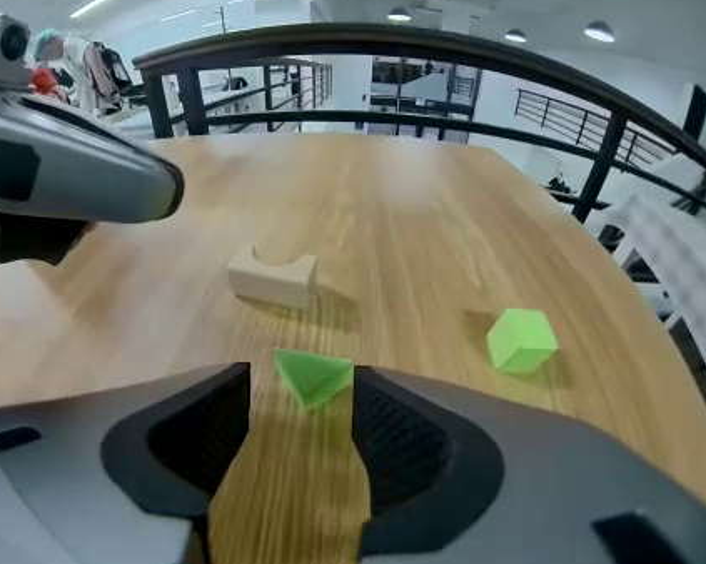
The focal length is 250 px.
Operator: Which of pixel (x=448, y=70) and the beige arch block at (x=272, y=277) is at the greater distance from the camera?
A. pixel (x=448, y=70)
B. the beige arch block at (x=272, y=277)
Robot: A
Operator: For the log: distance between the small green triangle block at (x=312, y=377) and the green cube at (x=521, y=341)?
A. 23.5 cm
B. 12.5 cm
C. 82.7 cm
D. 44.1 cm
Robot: B
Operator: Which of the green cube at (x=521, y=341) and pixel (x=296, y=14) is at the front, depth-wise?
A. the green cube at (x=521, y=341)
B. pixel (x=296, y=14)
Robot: A
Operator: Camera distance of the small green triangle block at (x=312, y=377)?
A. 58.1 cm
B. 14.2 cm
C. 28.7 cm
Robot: B
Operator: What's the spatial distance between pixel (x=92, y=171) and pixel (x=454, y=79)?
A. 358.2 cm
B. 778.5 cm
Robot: B
